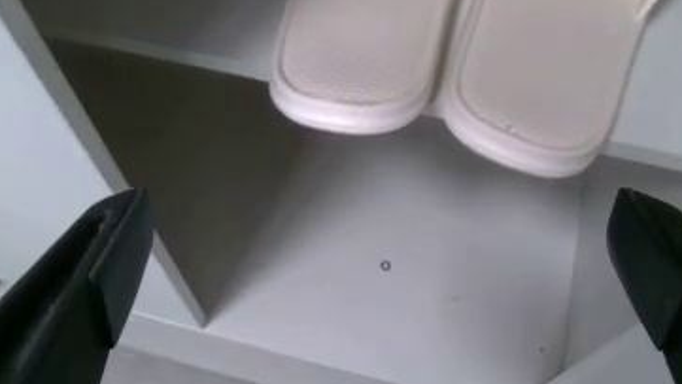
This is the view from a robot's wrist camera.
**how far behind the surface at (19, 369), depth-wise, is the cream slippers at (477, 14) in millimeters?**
171 millimeters

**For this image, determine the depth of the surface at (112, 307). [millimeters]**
102 millimeters

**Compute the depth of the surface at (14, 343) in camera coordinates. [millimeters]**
82 millimeters

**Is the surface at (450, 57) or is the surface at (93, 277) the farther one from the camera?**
the surface at (450, 57)

